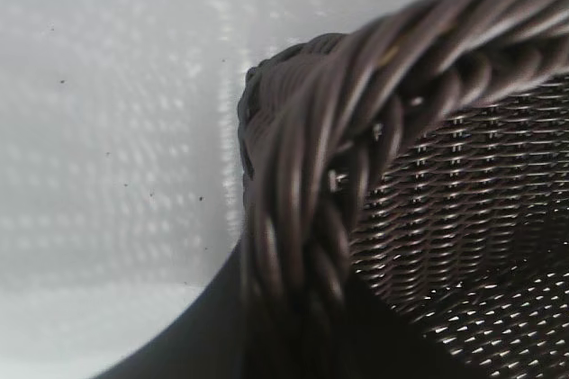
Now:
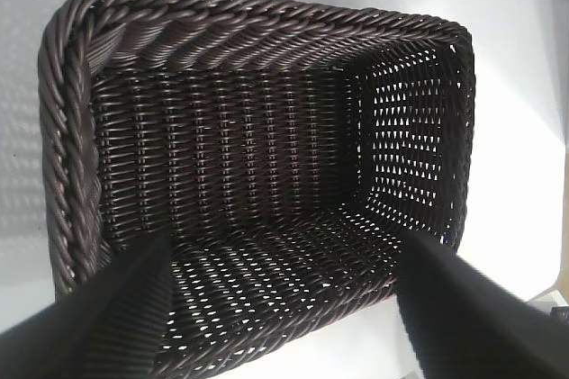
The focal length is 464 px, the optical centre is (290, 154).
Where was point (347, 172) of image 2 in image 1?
out of view
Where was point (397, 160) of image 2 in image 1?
out of view
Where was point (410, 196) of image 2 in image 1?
out of view
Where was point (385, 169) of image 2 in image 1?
out of view
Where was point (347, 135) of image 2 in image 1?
out of view
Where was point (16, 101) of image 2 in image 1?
[148, 115]
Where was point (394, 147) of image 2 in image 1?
out of view
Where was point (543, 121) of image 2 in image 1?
out of view
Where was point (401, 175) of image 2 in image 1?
out of view
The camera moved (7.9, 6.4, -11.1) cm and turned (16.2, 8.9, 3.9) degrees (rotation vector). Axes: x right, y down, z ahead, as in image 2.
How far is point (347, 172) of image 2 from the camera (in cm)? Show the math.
Match in image 1: out of view, so can't triangulate
Depth ≈ 39.1 cm
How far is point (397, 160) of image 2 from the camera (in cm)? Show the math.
Match in image 1: out of view, so can't triangulate
Depth ≈ 37.0 cm
